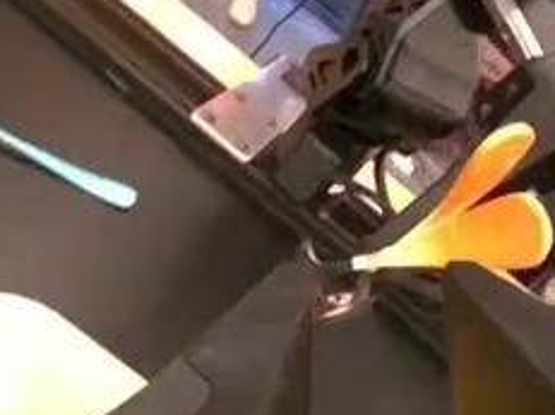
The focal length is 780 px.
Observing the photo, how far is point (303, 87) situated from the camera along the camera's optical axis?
502 mm

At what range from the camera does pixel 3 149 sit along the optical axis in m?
0.429

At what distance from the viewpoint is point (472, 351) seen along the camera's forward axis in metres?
0.092

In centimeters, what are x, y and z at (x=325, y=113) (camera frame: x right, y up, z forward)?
(3.1, 6.0, 48.9)

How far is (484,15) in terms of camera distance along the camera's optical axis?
0.948 feet

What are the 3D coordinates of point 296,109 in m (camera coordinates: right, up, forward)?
(0.015, 0.075, 0.589)

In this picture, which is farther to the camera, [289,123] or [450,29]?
[289,123]

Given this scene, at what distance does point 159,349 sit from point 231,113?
0.207 meters

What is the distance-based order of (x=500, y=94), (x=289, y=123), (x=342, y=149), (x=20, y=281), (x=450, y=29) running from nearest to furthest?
(x=500, y=94)
(x=20, y=281)
(x=450, y=29)
(x=342, y=149)
(x=289, y=123)

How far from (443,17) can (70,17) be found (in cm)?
25.7

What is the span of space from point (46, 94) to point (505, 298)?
0.436m

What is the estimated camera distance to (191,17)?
2.172ft

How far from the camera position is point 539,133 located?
24.2 centimetres

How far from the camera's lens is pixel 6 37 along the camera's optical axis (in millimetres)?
500

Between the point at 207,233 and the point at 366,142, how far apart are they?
0.118 meters

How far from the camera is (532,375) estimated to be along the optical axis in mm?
74

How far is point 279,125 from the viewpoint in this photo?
562 millimetres

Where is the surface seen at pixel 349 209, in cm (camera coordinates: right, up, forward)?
(5.1, -0.1, 54.9)

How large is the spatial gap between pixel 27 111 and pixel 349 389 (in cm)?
24.9

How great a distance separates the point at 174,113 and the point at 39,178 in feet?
0.401

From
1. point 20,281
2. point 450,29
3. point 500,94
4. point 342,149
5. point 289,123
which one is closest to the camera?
point 500,94

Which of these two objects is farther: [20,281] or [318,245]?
[318,245]

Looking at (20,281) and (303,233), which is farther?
(303,233)
